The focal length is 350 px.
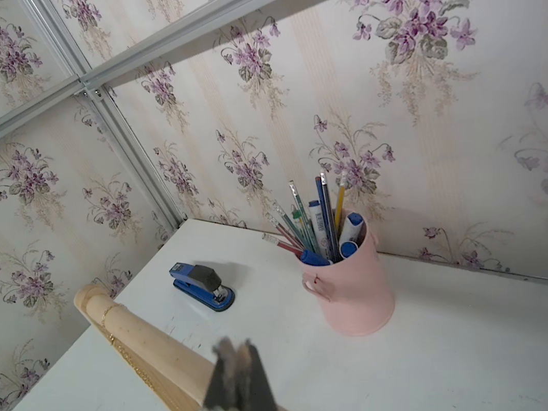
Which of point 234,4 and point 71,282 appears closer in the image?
point 234,4

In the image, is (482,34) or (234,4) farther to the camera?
(234,4)

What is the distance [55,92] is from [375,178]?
622 mm

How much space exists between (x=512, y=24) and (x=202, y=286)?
48.8 cm

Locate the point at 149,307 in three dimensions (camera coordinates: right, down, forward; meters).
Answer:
(-0.237, 0.176, 0.649)

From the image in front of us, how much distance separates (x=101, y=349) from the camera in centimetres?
61.7

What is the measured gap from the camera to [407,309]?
460 millimetres

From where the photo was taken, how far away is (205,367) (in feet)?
0.614

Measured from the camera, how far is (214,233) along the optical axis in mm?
747

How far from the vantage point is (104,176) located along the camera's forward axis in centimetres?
76.3

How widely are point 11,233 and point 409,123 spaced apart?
721 mm

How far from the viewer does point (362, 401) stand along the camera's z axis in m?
0.403

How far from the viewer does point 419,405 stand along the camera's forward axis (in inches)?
15.01

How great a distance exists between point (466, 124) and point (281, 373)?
0.344 m

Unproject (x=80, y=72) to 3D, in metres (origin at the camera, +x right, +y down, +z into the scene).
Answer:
(-0.412, -0.265, 0.669)

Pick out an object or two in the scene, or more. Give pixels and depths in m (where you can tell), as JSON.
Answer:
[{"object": "gold chain", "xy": [111, 337]}, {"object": "crossbar", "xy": [156, 351], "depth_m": 0.208}]

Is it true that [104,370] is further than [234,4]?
Yes

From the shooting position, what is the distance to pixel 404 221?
513mm
